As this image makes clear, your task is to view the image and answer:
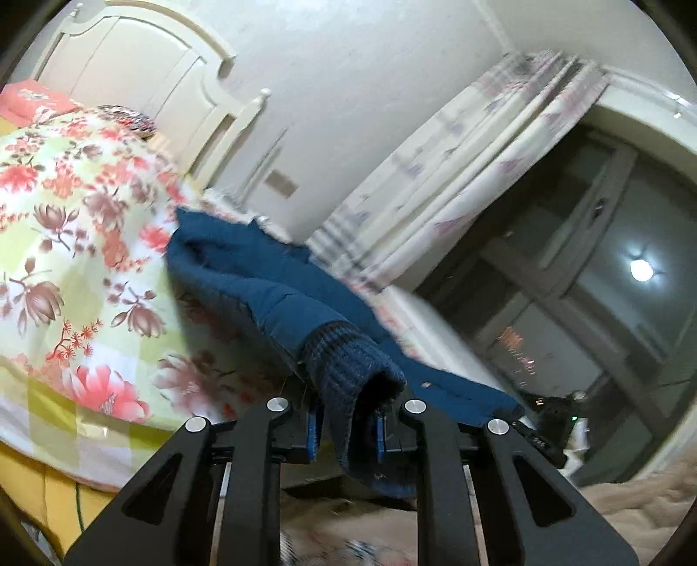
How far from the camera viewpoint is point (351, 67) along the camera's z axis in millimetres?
1085

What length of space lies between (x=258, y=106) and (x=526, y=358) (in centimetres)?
186.2

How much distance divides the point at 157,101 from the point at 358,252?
128.0cm

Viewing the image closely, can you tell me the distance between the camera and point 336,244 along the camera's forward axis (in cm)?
132.1

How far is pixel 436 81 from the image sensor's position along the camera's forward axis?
124.2 cm

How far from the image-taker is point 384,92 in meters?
1.224

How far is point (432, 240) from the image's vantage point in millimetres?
968

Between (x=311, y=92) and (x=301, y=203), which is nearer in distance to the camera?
(x=311, y=92)

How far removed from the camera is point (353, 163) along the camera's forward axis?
4.739 ft

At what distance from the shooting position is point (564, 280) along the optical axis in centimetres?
100.1

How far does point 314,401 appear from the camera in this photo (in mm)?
82

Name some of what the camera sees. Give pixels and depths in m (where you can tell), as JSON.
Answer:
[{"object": "jacket", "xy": [279, 301]}, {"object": "coarse ribbed-knit hem", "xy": [349, 370], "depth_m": 0.077}, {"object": "bedspread", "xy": [65, 227]}, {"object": "headboard", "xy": [144, 74]}]

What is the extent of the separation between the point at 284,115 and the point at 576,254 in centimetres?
163.1

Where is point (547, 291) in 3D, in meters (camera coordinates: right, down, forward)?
(0.962, 0.018, 1.055)

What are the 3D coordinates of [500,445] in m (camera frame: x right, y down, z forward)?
(0.042, 0.044, 0.057)

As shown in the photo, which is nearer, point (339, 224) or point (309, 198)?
point (339, 224)

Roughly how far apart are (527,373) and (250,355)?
139.7 centimetres

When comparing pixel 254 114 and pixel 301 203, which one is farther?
pixel 301 203
